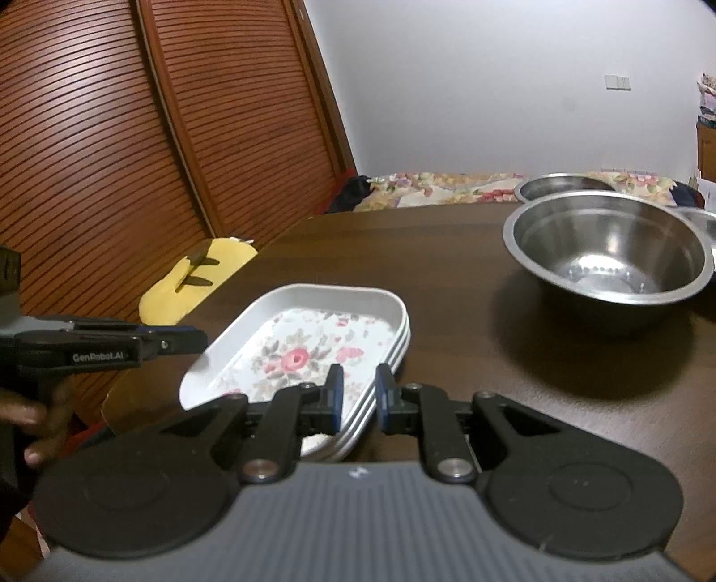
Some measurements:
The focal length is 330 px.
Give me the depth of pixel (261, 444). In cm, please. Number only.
6.5
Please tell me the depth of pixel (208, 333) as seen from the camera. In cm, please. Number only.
35.5
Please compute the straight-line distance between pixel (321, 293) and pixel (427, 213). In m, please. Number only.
0.250
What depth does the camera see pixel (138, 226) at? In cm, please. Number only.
74.6
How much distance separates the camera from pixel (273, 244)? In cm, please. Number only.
54.3
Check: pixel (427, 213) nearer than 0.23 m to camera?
no
